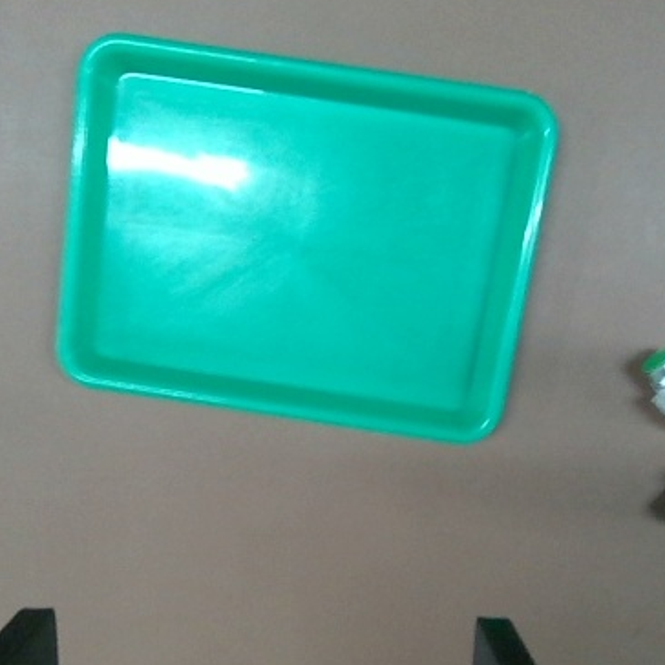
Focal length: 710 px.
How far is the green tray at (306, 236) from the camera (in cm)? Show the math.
True size: about 33.8 cm
Opposite edges: (68, 207), (531, 273)
Apparent size = sqrt((531 - 68)^2 + (273 - 207)^2) = 468 px
Distance from the camera = focal length * true size / apparent size = 710 * 33.8 / 468 = 51.3 cm
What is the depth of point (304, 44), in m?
0.50
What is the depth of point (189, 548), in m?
0.58
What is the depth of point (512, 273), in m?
0.51
